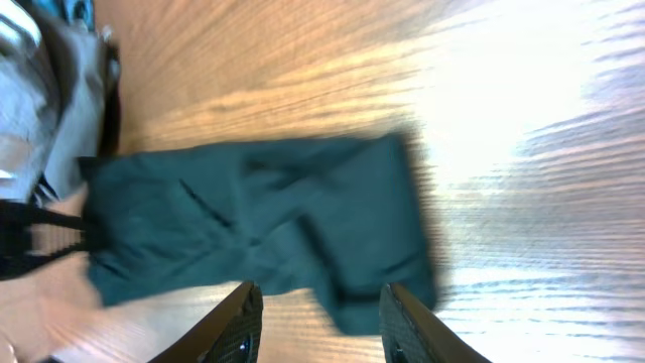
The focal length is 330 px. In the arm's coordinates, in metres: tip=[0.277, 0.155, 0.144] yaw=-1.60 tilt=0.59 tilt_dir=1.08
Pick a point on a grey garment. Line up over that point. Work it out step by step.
Grey garment: pixel (52, 104)
Where the gripper would land: (436, 197)
Error right in the picture: about -0.429 m
Error up in the picture: about 0.069 m
Picture right, in the arm's axes = (cos(yaw), sin(yaw)) = (cos(-1.60), sin(-1.60)) = (-0.029, -1.000)
Picture up, in the arm's axes = (-sin(yaw), cos(yaw)) = (1.000, -0.029)
Move = error right * picture right + error up * picture up = -0.429 * (-0.029, -1.000) + 0.069 * (1.000, -0.029) = (0.081, 0.427) m
Goal = tip + move = (0.277, 0.155) + (0.081, 0.427) = (0.358, 0.582) m
Length of the move = sqrt(0.081^2 + 0.427^2) = 0.435 m
Lined up already (within 0.02 m)? 0.435 >= 0.02, so no
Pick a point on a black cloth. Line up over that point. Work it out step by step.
Black cloth: pixel (285, 213)
Where the gripper would land: (436, 197)
Error right in the picture: about -0.119 m
Error up in the picture: about -0.025 m
Picture right, in the arm's axes = (cos(yaw), sin(yaw)) = (cos(-1.60), sin(-1.60)) = (-0.029, -1.000)
Picture up, in the arm's axes = (-sin(yaw), cos(yaw)) = (1.000, -0.029)
Move = error right * picture right + error up * picture up = -0.119 * (-0.029, -1.000) + (-0.025) * (1.000, -0.029) = (-0.022, 0.120) m
Goal = tip + move = (0.277, 0.155) + (-0.022, 0.120) = (0.255, 0.275) m
Length of the move = sqrt((-0.022)^2 + 0.120^2) = 0.122 m
Lined up already (within 0.02 m)? 0.122 >= 0.02, so no
